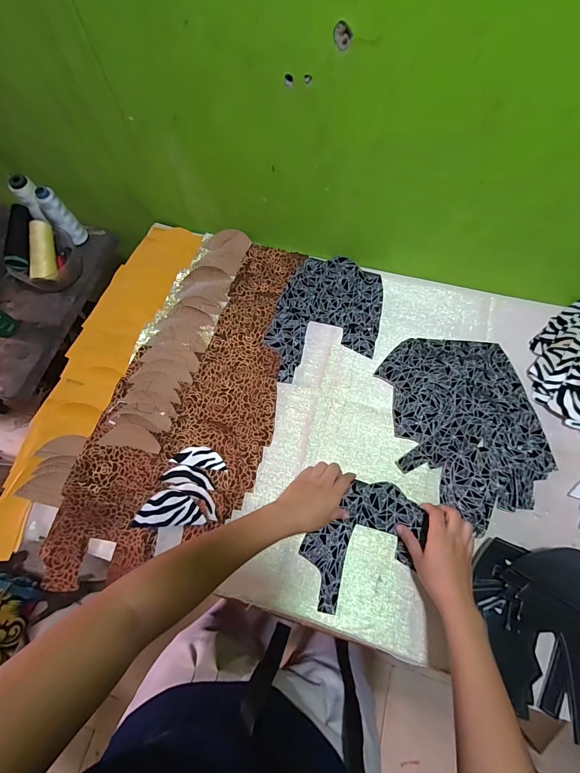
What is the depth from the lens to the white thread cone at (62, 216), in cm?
66.5
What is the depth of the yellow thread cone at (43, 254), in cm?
64.2
